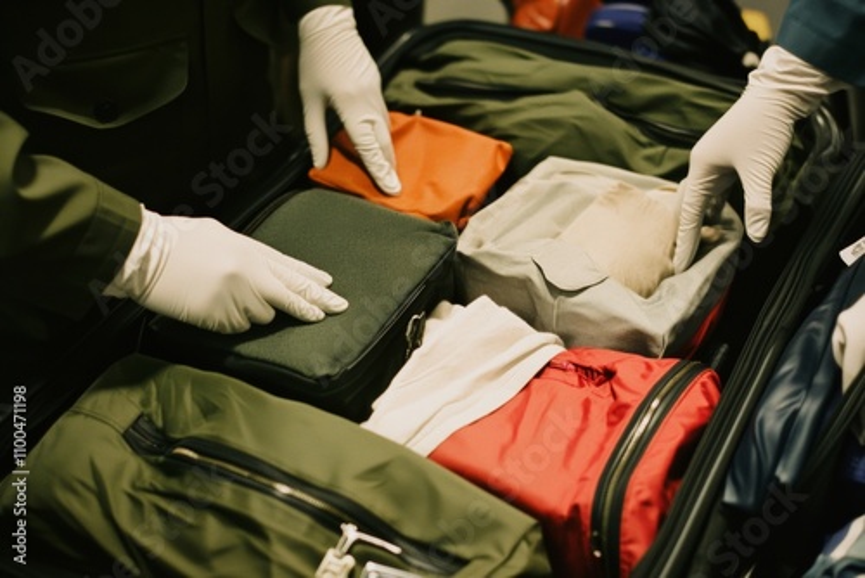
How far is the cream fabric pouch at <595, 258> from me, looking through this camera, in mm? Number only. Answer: 1231
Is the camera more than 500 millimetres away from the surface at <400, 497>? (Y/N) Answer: Y
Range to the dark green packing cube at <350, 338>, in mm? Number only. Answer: 1127
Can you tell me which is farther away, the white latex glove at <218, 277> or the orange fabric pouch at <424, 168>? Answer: orange fabric pouch
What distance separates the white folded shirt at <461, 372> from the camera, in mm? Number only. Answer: 1141
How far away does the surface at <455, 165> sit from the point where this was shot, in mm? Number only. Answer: 1335
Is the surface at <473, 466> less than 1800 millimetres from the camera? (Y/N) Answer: Y
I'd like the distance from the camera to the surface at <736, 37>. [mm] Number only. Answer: 1491
